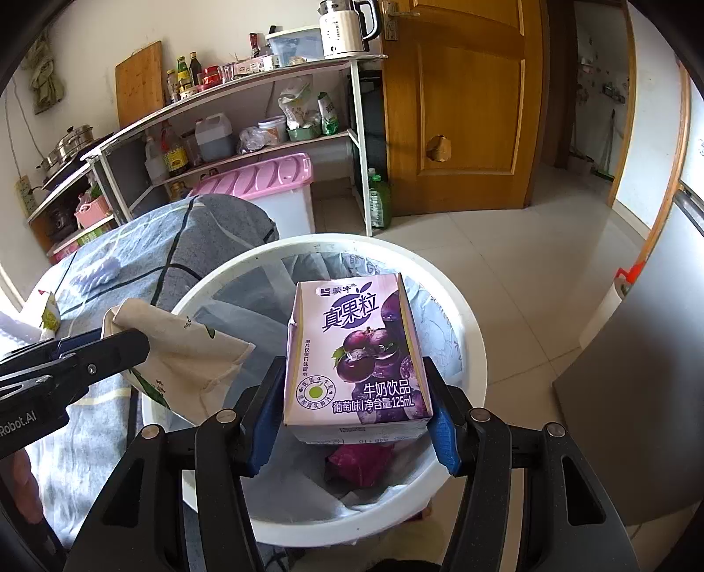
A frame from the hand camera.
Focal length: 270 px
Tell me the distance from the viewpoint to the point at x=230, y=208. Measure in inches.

16.0 inches.

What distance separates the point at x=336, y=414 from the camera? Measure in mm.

83 millimeters.

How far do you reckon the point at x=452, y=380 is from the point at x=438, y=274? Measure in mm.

78 millimeters.

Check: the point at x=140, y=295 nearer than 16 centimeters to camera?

No.

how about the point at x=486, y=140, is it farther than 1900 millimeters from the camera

No.

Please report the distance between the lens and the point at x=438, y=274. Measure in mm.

195 millimeters.

